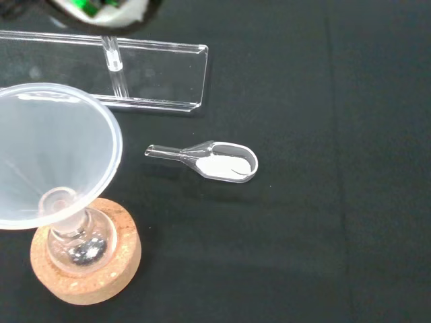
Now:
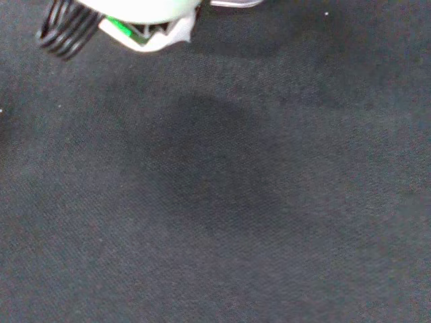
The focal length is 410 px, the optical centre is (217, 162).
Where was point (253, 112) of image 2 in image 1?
[246, 228]
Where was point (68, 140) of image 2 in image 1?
[179, 241]
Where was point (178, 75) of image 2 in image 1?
[216, 212]
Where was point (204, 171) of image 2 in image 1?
[232, 252]
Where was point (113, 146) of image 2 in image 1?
[197, 243]
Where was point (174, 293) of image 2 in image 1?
[228, 294]
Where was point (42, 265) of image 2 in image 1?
[182, 288]
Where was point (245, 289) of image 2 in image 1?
[250, 292]
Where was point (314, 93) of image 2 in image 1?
[267, 220]
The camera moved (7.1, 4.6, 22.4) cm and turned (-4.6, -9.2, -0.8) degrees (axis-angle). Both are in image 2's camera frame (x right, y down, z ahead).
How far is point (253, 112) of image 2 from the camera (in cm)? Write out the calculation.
Match in image 1: (246, 228)
Lens distortion: small
Without the rotation = (246, 228) rotated by (4.6, 9.2, 0.8) degrees = (312, 197)
Disparity in y = 197 - 112 = 85 px
Pixels from centre = 197 - 162 = 35 px
Depth = (focal length × move down - pixels from centre × move ahead) / disparity = (410 × 4.6 - 35 × 22.4) / 85 = (1886 - 784) / 85 = 1102 / 85 = 13.0 cm
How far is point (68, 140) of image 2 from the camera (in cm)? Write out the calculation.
Match in image 1: (179, 241)
Lens distortion: small
Without the rotation = (179, 241) rotated by (4.6, 9.2, 0.8) degrees = (244, 207)
Disparity in x = 244 - 68 = 176 px
Pixels from centre = 244 - 217 = 27 px
Depth = (focal length × move right - pixels from centre × move ahead) / disparity = (410 × 7.1 - 27 × 22.4) / 176 = (2911 - 604.8) / 176 = 2306.2 / 176 = 13.1 cm
